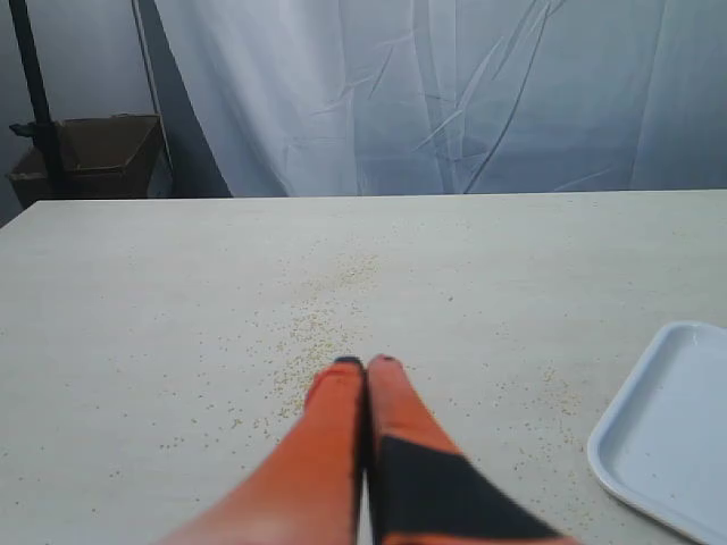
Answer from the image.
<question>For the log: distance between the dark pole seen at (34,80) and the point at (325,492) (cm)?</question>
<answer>88.0</answer>
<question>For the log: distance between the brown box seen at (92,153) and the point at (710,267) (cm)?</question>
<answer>93.7</answer>
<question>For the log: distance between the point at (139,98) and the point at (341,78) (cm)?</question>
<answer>39.7</answer>
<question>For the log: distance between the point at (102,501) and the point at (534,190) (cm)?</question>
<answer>69.7</answer>
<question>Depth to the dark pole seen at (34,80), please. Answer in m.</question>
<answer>0.781</answer>
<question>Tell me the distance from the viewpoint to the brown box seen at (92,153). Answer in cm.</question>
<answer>98.6</answer>
